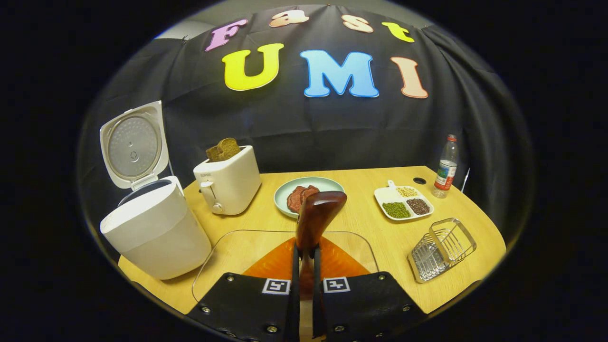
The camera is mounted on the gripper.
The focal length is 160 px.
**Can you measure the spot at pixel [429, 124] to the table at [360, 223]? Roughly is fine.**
0.72 m

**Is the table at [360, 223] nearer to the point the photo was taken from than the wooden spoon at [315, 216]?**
no

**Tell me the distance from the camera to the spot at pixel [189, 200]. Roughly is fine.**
0.48 m

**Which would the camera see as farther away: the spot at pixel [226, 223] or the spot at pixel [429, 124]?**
the spot at pixel [429, 124]

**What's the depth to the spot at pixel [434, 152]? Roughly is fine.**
0.60 m

